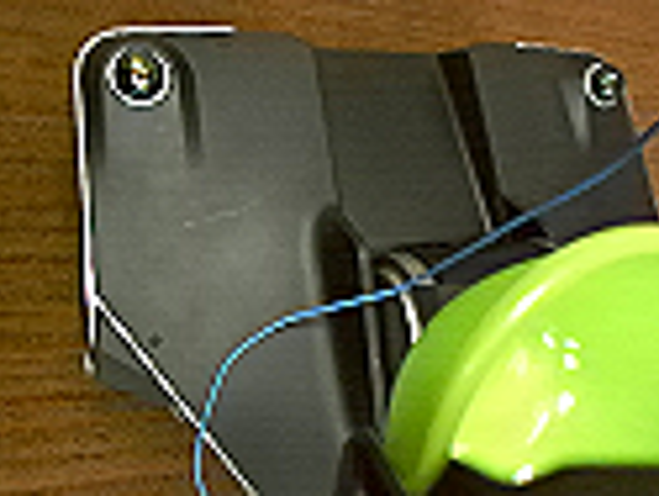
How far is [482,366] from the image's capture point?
115 millimetres

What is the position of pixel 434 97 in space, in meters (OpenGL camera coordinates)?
(0.124, 0.178, -0.576)

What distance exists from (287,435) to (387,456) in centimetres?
30.0

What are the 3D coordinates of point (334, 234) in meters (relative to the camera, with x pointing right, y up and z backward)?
(0.004, 0.012, -0.436)

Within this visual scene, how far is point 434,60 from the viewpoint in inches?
23.32

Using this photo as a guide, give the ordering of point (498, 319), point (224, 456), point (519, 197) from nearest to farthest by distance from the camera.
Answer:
point (498, 319) → point (224, 456) → point (519, 197)

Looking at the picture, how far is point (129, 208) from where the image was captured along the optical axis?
0.398 meters

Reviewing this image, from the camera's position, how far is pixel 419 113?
1.843 feet

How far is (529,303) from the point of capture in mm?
113

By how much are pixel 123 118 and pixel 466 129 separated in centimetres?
37.3

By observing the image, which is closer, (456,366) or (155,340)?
(456,366)

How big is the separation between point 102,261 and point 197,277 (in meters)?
0.078

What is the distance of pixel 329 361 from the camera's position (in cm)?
41.3

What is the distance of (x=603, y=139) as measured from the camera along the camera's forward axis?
603 millimetres

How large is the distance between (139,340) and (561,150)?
50.5 centimetres

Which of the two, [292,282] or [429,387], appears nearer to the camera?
[429,387]

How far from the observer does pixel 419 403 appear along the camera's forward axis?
12.1 centimetres

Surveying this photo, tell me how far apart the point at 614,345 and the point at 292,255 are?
313 mm

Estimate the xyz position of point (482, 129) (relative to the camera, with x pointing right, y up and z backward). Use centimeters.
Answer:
(17.1, 13.3, -54.9)

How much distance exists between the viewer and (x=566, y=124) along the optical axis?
0.589 meters

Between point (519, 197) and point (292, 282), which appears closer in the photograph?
point (292, 282)

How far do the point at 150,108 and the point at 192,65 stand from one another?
60 millimetres

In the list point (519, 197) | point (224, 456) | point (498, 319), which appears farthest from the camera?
point (519, 197)
